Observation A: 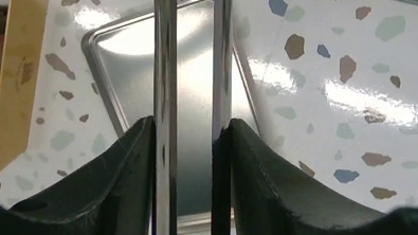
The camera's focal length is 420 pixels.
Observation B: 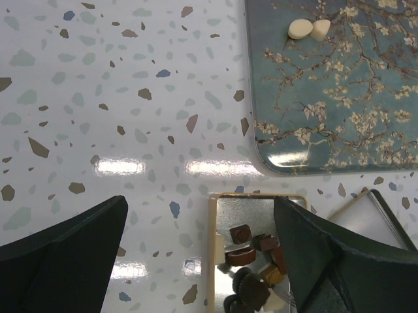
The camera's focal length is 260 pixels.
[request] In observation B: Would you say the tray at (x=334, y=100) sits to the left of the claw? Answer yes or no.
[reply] no
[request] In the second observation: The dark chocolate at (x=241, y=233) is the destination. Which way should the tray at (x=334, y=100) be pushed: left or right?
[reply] left
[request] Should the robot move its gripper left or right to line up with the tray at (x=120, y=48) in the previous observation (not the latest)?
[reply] left
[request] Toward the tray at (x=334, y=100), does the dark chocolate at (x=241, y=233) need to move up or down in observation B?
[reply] up
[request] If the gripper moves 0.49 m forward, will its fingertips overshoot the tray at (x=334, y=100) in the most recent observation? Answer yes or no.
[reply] yes
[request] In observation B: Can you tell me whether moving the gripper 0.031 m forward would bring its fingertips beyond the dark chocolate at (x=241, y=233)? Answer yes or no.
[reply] no
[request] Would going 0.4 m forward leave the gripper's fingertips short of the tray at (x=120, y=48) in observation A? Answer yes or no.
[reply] no
